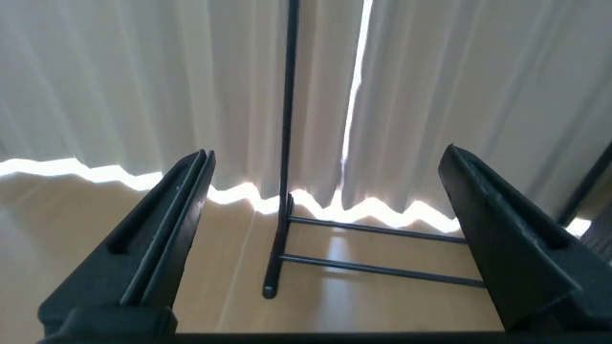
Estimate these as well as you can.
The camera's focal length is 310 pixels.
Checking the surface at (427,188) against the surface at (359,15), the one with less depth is the surface at (359,15).
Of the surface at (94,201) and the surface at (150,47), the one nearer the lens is the surface at (150,47).
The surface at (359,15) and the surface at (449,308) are 830 millimetres apart.
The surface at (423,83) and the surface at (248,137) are 558 millimetres apart.
